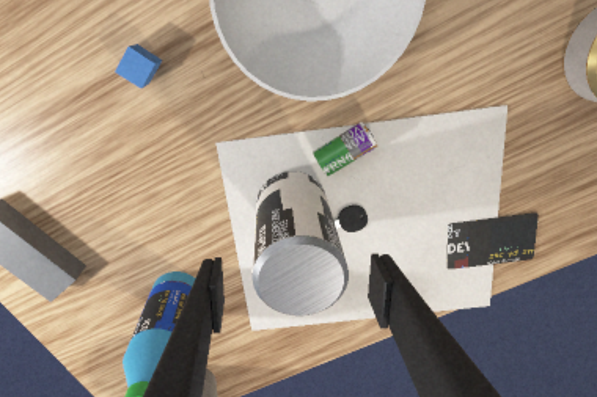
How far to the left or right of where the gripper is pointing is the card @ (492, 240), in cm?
21.9 cm to the right.
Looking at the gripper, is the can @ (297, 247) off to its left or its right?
I'd say right.
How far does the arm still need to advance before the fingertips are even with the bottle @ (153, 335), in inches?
Something like 6.4 in.
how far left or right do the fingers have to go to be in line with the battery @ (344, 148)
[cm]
Looks like 6.0 cm to the right.
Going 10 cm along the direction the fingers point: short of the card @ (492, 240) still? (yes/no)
Yes.
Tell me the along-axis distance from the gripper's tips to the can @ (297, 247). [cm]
Still 12.2 cm.
